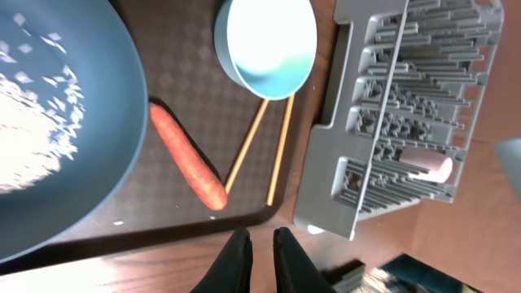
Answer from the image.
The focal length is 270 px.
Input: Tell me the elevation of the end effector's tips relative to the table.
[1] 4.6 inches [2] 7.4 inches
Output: [2] 7.4 inches
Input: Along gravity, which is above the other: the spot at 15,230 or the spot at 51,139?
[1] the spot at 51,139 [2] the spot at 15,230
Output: [2] the spot at 15,230
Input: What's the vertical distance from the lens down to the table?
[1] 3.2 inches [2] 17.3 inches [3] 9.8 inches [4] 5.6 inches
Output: [3] 9.8 inches
